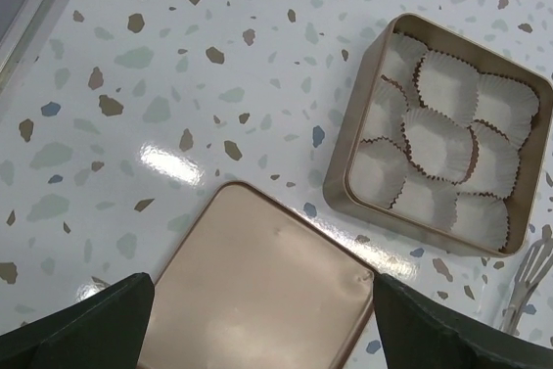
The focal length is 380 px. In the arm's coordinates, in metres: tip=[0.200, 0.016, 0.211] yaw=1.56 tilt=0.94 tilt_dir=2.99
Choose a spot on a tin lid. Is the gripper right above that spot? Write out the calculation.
Tin lid: pixel (261, 310)
Where the gripper would land: (227, 262)
Error right in the picture ≈ 0.031 m
Error up in the picture ≈ -0.044 m
Picture right, in the arm's axes = (cos(yaw), sin(yaw)) = (cos(1.56), sin(1.56)) = (0.011, 1.000)
Picture up, in the arm's axes = (-sin(yaw), cos(yaw)) = (-1.000, 0.011)
Move = error right · picture right + error up · picture up = 0.031 · (0.011, 1.000) + (-0.044) · (-1.000, 0.011) = (0.044, 0.031) m
New position = tip + move = (0.200, 0.016) + (0.044, 0.031) = (0.244, 0.047) m
Length of the move = √(0.044² + 0.031²) = 0.054 m
Lined up (within 0.02 m)? 0.054 ≥ 0.02, so no
